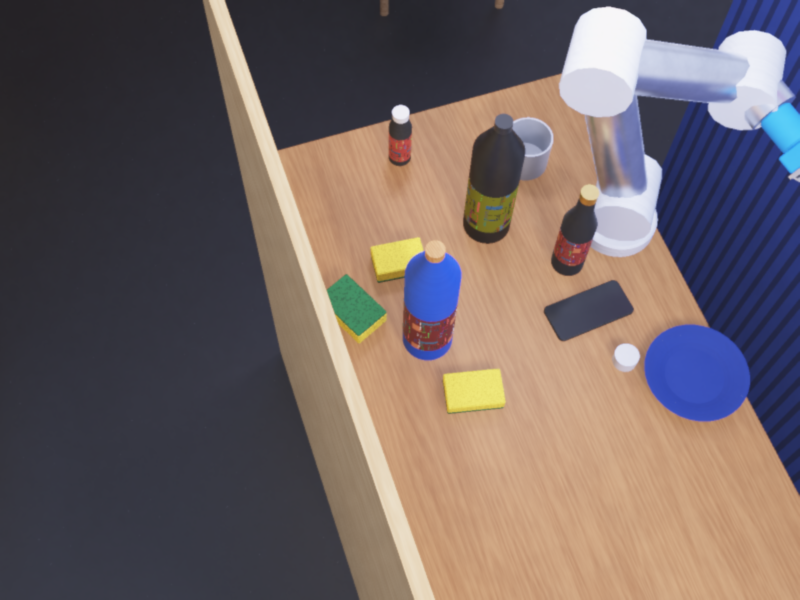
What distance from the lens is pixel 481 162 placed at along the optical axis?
1.66 m

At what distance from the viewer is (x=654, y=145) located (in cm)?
309.4

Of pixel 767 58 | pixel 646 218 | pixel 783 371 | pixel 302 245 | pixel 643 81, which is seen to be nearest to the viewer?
pixel 302 245

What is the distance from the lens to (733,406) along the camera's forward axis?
5.598 ft

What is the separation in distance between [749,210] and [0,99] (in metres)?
2.24

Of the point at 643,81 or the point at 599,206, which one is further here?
the point at 599,206

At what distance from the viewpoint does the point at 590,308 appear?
179.7cm

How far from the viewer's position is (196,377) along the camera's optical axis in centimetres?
272.6

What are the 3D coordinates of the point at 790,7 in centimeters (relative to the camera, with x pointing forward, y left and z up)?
(187.2, -72.1, 54.0)

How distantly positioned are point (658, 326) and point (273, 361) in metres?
1.25

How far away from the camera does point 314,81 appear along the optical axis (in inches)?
125.43

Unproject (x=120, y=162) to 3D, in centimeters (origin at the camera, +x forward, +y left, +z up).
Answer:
(303.7, 83.7, 41.2)

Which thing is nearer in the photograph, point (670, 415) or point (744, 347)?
point (670, 415)

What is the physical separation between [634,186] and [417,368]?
0.48m

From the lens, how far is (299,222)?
1271mm

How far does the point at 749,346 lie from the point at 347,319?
3.698 feet

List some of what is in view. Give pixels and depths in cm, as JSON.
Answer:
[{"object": "cap", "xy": [625, 357], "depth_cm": 173.7}, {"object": "plate", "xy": [697, 373], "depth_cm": 174.8}]

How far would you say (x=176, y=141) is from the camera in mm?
3074
